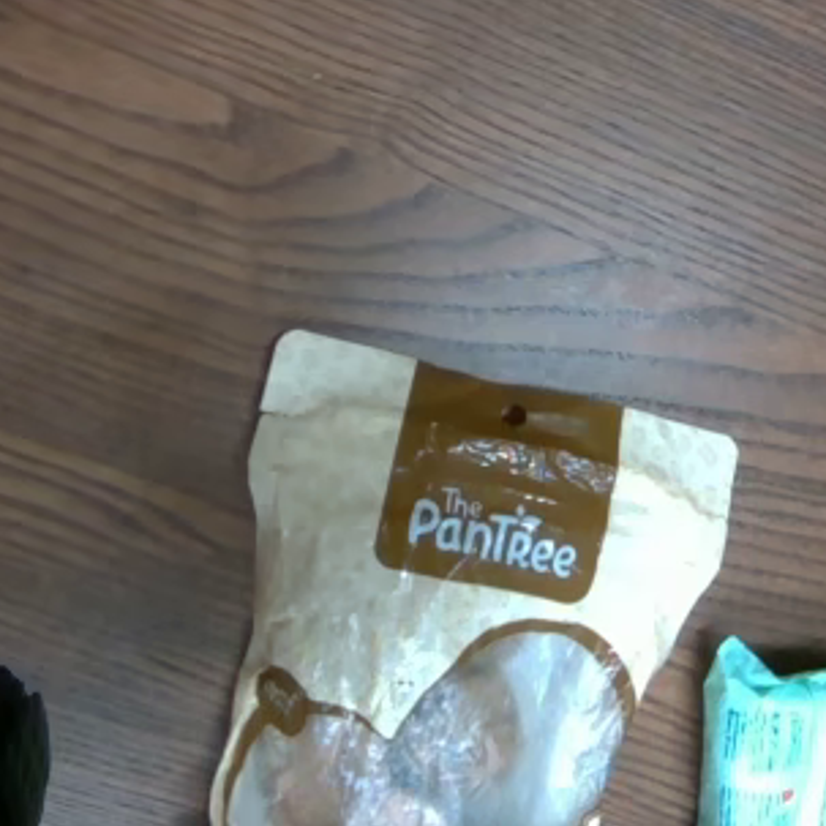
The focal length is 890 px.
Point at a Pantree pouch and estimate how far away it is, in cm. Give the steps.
Pixel: (492, 516)
Opposite edges: (253, 616), (642, 690)
Span in the image = sqrt((642 - 253)^2 + (690 - 616)^2) = 396 px
True span ≈ 12.8 cm
Depth = focal length * true span / span in the image = 890 * 12.8 / 396 = 28.8 cm
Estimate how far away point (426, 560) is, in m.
0.27
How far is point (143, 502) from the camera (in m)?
0.28
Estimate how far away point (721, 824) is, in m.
0.30
